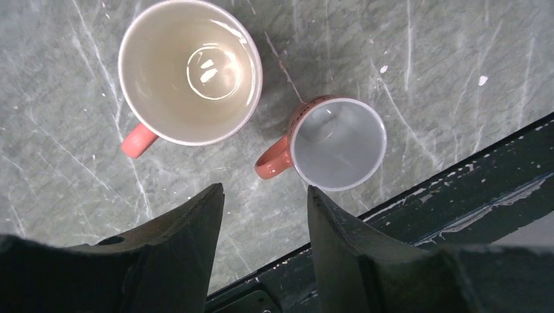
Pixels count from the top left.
Reading the picture like a line of English text, which of the smaller mug @ [328, 126] or the pink mug @ [189, 65] would you reach last? the smaller mug
If a robot asked for the leftmost of the smaller mug @ [328, 126] and the pink mug @ [189, 65] picked the smaller mug @ [328, 126], did it make a mistake? yes
